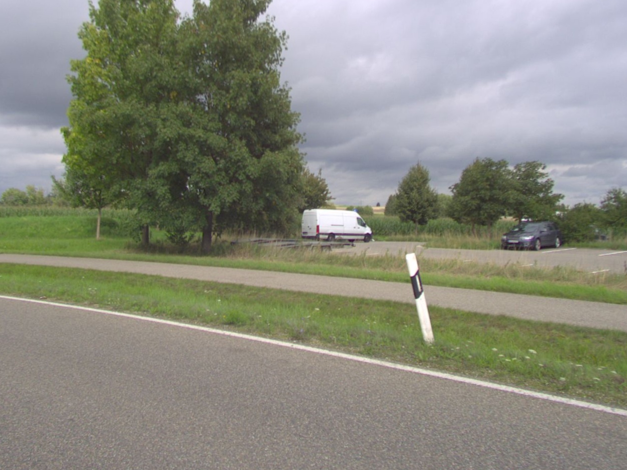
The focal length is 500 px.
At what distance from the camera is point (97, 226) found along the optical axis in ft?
109

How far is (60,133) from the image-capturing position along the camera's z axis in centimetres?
2062

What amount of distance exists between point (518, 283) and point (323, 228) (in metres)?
28.2

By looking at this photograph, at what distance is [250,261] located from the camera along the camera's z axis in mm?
16291

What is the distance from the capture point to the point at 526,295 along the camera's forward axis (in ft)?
33.9

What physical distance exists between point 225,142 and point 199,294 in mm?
7850

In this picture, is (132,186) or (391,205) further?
(391,205)

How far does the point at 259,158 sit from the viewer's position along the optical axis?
19083 millimetres

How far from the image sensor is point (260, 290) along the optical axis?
10.7m

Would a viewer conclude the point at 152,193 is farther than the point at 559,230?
No

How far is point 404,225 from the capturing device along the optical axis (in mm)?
58668

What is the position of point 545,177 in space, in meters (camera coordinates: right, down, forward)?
(14.67, -3.65, 33.85)

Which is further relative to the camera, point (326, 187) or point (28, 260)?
point (326, 187)

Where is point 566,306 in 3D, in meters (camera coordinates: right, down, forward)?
(4.27, 1.18, 9.14)

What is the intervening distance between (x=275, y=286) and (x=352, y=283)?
185 centimetres

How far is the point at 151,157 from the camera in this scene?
69.5ft

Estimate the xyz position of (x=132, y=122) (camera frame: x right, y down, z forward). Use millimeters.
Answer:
(-6486, -3922, 17257)

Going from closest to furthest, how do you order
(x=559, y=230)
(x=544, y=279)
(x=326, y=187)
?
1. (x=544, y=279)
2. (x=559, y=230)
3. (x=326, y=187)

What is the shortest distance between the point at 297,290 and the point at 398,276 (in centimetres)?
309

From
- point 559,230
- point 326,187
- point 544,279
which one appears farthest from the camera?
point 326,187

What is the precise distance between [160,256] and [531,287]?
43.2ft

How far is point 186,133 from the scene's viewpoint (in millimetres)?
16091

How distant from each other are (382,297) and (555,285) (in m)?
3.89
